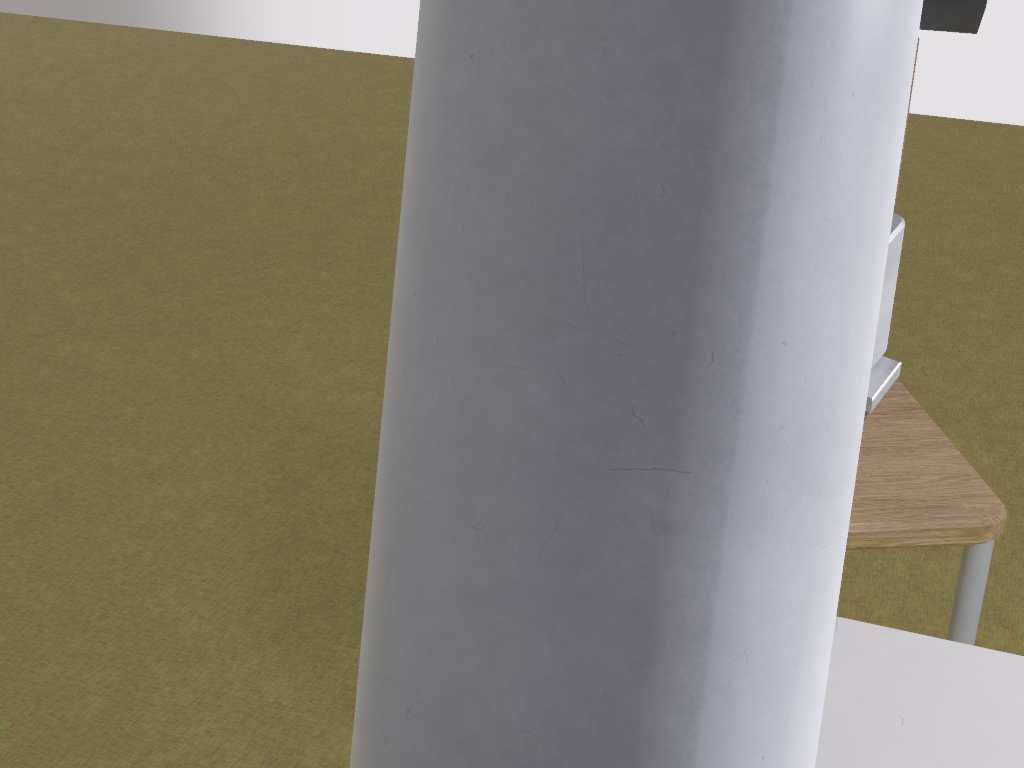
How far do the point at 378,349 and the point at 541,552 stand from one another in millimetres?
2694

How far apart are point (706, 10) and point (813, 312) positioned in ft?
0.161

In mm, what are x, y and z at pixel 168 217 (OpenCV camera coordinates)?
(-838, -406, 3589)

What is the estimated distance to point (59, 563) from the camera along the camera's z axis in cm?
217.0

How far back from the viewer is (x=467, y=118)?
229 mm

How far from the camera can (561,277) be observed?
0.726ft

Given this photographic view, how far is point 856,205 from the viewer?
0.229 meters

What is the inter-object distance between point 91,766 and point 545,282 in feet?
5.558

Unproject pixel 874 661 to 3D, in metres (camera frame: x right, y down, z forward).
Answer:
(0.185, 0.142, 0.752)

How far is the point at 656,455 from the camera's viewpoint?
0.730 feet

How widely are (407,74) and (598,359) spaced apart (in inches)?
192.96

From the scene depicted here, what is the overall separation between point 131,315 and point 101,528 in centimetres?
86.0

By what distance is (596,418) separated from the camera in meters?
0.222

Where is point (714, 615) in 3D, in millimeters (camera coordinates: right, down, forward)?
(31, 36, 228)

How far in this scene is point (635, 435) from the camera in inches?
8.72

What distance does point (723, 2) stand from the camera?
213 mm

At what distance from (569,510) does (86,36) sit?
5.548m

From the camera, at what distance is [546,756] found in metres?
0.231
